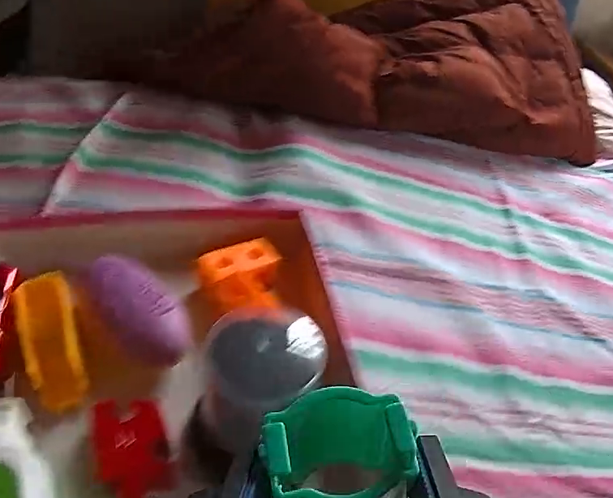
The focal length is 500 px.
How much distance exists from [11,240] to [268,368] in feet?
0.596

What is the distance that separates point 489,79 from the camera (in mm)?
457

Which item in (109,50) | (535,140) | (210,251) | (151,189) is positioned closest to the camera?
(210,251)

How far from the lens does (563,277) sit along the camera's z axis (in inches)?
13.95

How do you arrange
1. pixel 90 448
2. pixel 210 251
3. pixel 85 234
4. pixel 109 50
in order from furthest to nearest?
pixel 109 50, pixel 210 251, pixel 85 234, pixel 90 448

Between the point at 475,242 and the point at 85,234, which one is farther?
the point at 475,242

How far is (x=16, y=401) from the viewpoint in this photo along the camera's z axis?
16.8 centimetres

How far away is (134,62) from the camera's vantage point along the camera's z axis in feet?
1.440

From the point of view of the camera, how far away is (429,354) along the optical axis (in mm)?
266

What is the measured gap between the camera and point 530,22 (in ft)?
1.801

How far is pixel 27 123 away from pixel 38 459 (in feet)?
1.061

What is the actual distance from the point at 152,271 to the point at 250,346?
0.404 ft

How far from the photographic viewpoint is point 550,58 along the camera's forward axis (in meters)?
0.529

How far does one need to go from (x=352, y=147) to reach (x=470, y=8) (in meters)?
0.346

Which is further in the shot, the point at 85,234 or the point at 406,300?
the point at 406,300

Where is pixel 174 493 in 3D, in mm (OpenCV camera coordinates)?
(-56, 98, 181)

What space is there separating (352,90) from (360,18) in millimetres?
302

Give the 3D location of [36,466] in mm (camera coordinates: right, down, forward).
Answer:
(-98, 73, 145)

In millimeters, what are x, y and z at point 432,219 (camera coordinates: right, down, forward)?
(94, -23, 367)

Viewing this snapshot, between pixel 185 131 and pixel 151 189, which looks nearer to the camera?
pixel 151 189

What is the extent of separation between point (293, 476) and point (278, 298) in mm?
170

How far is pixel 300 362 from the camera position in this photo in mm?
166

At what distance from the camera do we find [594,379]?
279 millimetres
